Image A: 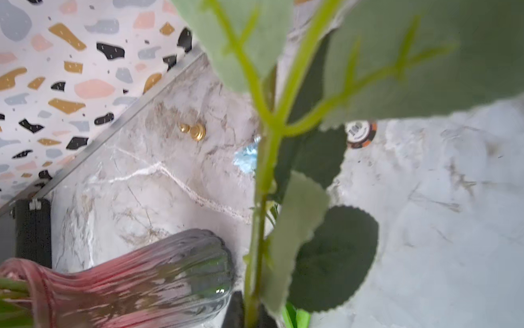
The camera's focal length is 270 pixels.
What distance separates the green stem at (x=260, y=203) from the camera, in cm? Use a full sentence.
The depth at the green stem at (x=260, y=203) is 8.3 centimeters.
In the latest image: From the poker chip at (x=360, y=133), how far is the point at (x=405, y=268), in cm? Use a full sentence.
Measured in 3D, the distance from the poker chip at (x=360, y=133) to the point at (x=405, y=268) is 12.7 centimeters.
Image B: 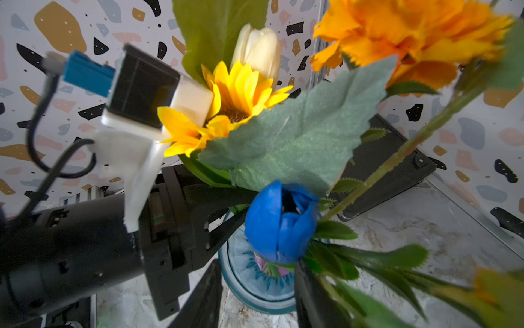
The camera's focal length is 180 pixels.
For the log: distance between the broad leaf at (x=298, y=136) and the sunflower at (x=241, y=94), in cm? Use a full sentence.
The vector from the broad leaf at (x=298, y=136) to the sunflower at (x=241, y=94) has a length of 4.3 centimeters.
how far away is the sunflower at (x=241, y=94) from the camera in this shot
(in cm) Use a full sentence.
Seen from the camera, the sunflower at (x=241, y=94) lies at a depth of 10.7 centimeters.
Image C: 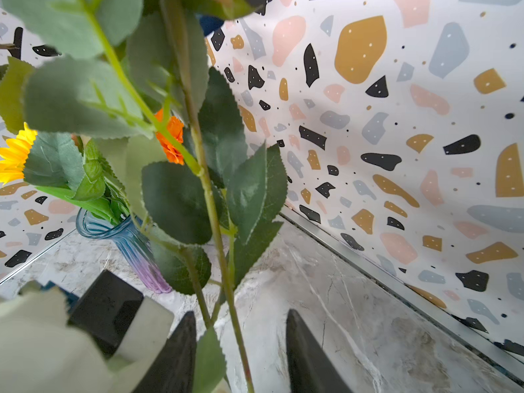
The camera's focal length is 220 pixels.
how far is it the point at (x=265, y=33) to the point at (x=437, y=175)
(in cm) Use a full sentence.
The distance separating the point at (x=265, y=33) and the point at (x=437, y=175) is roughly 28.8 centimeters.
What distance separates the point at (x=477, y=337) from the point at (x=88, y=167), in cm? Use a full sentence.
Taking depth into account, the point at (x=477, y=337) and the point at (x=88, y=167) are 57.6 centimeters apart.
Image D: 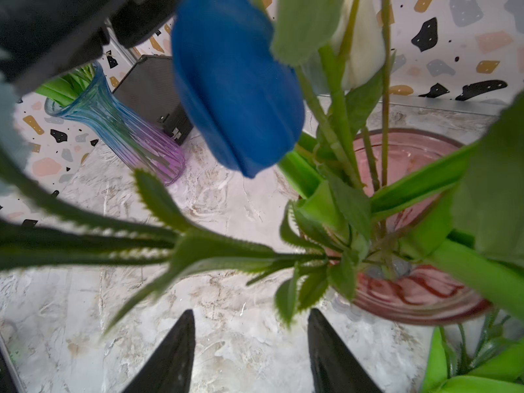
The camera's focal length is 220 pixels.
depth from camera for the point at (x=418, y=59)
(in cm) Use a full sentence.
The point at (x=418, y=59) sits 36.4 centimeters from the camera.
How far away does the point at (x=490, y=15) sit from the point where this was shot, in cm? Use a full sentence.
The range from the camera to the point at (x=490, y=15) is 28.9 centimeters.
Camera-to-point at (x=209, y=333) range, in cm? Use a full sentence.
Relative to the camera, the point at (x=209, y=333) sits at a depth of 32.4 centimeters.
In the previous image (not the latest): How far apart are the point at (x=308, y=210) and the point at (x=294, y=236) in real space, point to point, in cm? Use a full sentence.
The distance from the point at (x=308, y=210) to the point at (x=294, y=236) is 6.8 centimeters.
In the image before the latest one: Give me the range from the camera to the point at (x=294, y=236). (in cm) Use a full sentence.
The distance between the lens and the point at (x=294, y=236) is 49.8 centimeters.
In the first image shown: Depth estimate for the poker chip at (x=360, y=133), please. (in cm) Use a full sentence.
The poker chip at (x=360, y=133) has a depth from the camera of 28.8 centimeters.
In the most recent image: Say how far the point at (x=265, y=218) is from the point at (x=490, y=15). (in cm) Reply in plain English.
Straight-line distance, the point at (x=265, y=218) to the point at (x=490, y=15): 38.4 centimeters.
